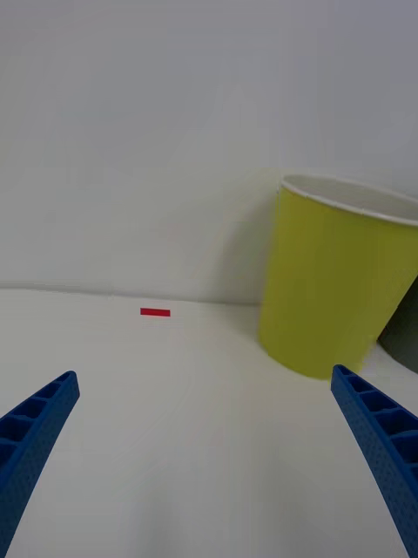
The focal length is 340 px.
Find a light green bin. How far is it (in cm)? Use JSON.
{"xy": [335, 288], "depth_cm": 38.7}
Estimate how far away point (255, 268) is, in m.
0.565
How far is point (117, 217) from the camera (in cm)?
49.2
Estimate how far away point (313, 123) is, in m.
0.469
